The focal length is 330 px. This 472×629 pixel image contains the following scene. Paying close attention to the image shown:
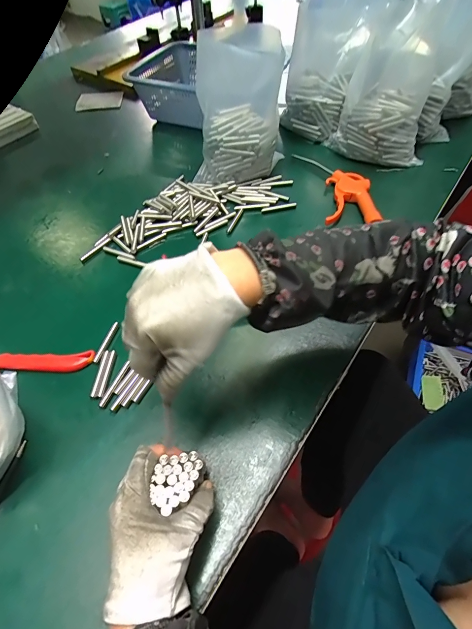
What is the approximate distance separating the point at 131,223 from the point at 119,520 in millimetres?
430

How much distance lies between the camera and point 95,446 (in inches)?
13.56

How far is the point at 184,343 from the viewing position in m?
0.24

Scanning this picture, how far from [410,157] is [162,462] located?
64.6 centimetres

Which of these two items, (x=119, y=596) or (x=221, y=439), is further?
(x=221, y=439)

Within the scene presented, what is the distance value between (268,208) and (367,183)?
0.17 meters

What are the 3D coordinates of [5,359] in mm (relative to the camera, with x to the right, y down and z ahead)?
(-276, 54, 400)

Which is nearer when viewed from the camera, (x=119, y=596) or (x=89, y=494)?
(x=119, y=596)

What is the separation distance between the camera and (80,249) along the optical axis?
1.725 feet

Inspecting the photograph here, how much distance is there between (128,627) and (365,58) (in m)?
0.78

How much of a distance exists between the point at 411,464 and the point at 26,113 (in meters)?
1.02

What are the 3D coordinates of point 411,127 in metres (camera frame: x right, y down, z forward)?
(0.303, -0.322, 0.574)

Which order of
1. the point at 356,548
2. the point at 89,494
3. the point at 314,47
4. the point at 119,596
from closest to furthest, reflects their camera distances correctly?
the point at 119,596 < the point at 356,548 < the point at 89,494 < the point at 314,47

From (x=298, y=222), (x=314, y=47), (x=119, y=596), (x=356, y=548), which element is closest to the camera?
(x=119, y=596)

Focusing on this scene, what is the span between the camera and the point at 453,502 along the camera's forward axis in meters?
0.20

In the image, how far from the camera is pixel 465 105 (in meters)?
0.69

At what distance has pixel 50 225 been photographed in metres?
0.54

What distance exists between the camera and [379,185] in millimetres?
622

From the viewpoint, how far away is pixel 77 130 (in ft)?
2.61

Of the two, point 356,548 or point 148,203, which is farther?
point 148,203

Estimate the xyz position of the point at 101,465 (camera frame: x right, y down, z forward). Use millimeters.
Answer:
(-135, 151, 334)

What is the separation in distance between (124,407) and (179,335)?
0.581 feet

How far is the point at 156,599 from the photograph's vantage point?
22.8 cm
